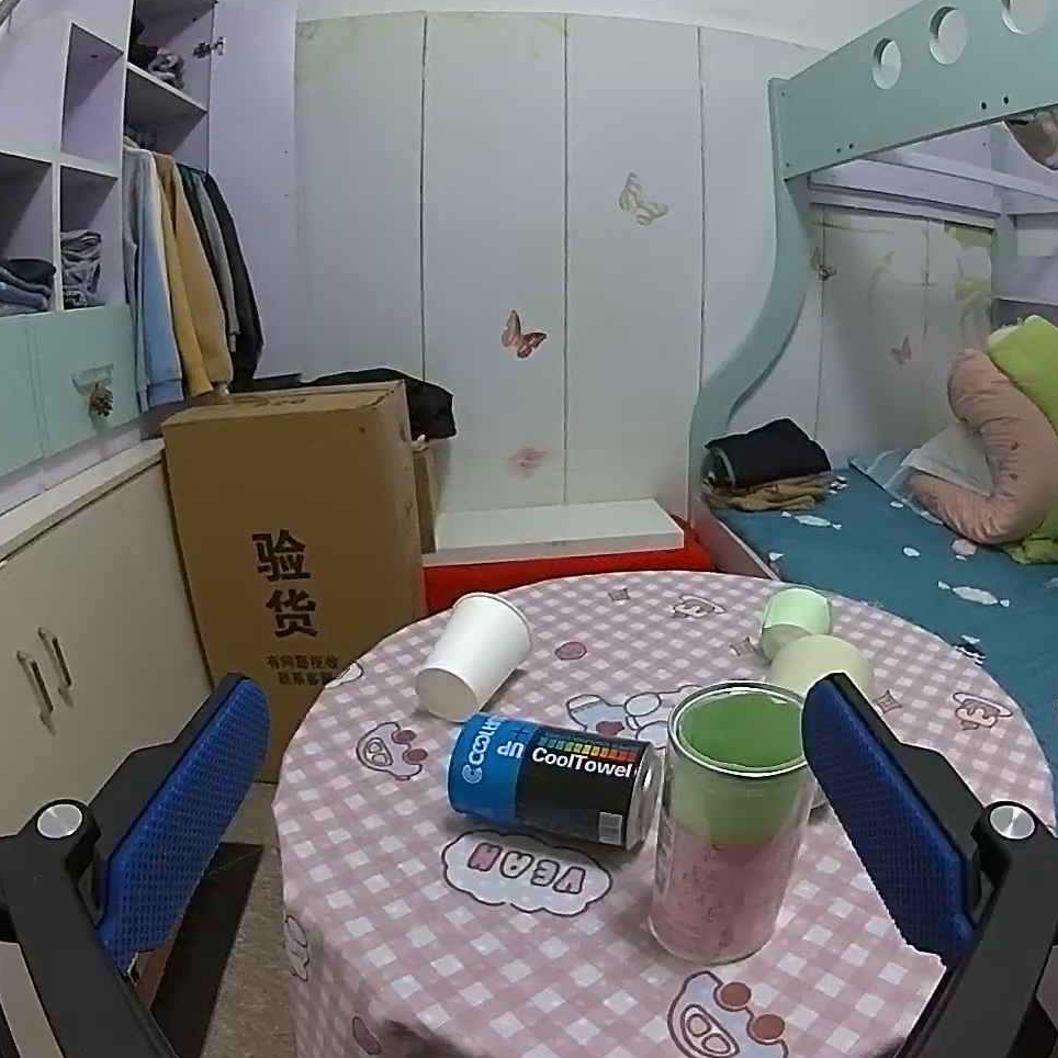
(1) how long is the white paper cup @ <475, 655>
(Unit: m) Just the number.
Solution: 0.105
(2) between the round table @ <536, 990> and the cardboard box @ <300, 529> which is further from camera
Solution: cardboard box
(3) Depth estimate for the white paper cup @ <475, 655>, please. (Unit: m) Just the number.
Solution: 0.482
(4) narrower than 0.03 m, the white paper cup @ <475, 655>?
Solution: Nope.
